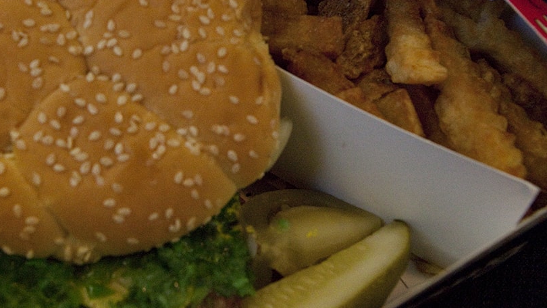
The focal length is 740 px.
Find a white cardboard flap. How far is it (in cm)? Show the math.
Location: (396, 174)
Edge pixels: (283, 113), (512, 229)
Size in the image = √((512 − 283)² + (229 − 113)²) = 257 px
True size ≈ 7.6 cm
Distance from the camera = focal length × true size ÷ size in the image = 740 × 7.6 ÷ 257 = 21.9 cm
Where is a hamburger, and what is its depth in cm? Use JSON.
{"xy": [69, 142], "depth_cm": 19.2}
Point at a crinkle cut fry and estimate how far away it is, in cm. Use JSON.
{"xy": [537, 75], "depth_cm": 22.4}
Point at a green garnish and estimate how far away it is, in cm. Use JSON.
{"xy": [107, 286], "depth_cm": 20.5}
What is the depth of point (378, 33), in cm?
24.3
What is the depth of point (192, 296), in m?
0.20
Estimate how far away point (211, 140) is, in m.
0.20
